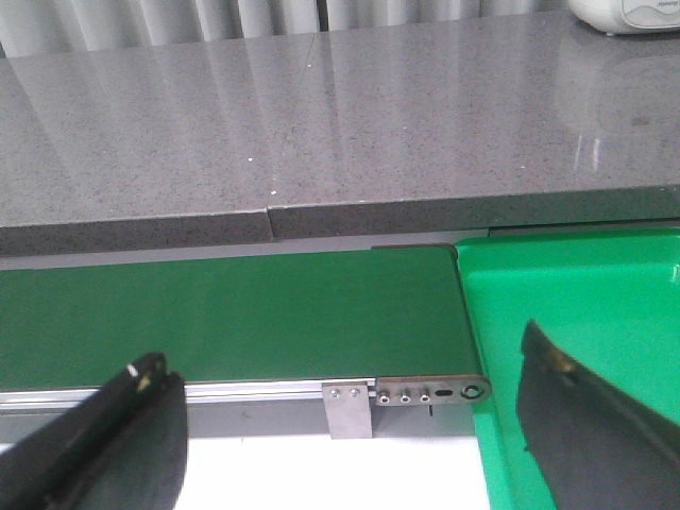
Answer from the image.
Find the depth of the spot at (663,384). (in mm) approx. 430 millimetres
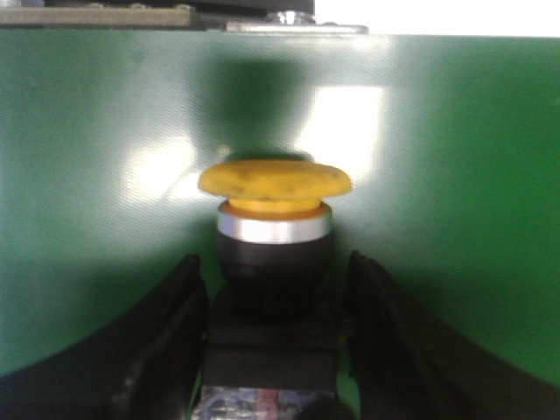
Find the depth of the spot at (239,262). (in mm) approx. 108 millimetres
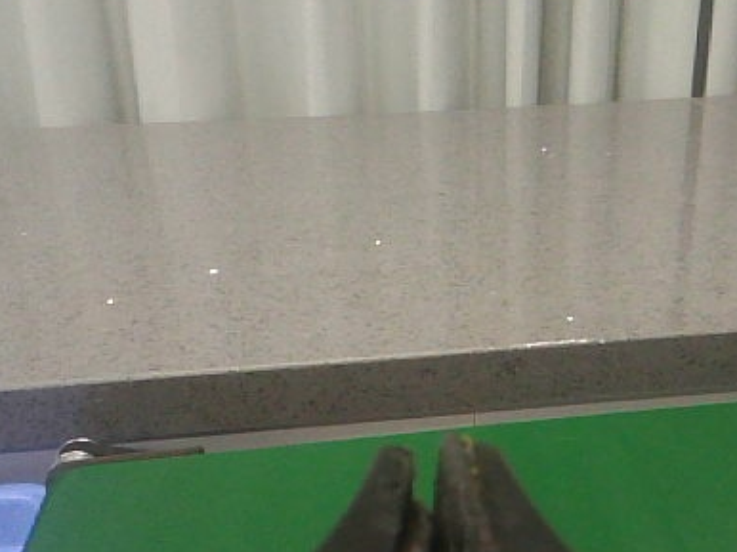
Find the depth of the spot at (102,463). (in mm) approx. 506 millimetres
